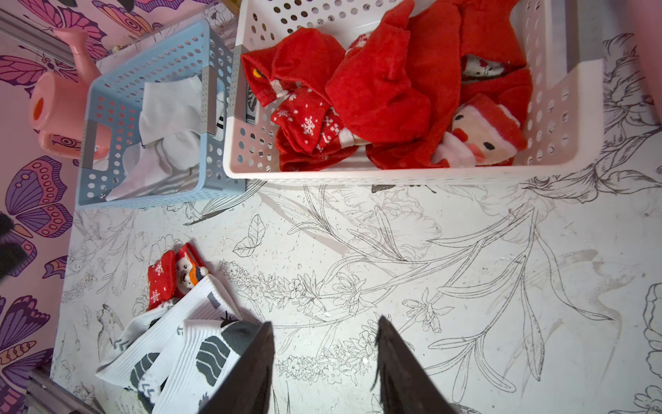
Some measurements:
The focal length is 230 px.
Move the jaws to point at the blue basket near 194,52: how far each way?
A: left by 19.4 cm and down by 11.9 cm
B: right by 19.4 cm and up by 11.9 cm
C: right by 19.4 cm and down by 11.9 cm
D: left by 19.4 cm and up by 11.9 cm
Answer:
D
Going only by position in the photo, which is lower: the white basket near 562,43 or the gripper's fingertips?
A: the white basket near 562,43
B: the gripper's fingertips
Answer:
B
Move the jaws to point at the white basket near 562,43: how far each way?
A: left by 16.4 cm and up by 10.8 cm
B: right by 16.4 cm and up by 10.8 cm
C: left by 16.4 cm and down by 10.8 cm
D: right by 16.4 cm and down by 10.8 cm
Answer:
B
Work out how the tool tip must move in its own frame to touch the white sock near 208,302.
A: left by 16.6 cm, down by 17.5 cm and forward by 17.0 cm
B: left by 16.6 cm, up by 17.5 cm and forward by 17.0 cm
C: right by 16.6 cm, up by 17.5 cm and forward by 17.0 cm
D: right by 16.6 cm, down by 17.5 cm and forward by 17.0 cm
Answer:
A
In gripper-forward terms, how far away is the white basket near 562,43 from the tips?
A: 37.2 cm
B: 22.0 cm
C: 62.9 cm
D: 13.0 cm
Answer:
D
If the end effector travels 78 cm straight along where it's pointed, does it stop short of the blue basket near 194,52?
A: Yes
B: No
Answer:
B
